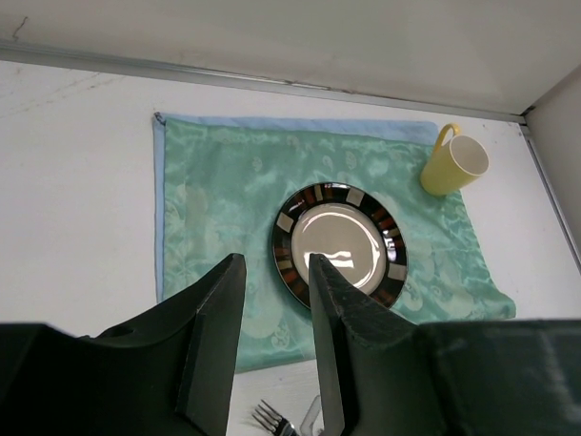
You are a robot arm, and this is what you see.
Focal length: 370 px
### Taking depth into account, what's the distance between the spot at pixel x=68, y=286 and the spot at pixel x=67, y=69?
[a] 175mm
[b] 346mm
b

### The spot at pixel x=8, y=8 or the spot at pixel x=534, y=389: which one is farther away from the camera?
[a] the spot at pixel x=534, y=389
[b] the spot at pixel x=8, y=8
b

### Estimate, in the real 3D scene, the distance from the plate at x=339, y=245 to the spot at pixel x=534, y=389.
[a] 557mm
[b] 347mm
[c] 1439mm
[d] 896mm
a

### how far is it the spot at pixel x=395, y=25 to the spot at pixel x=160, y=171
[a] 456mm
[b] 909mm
a

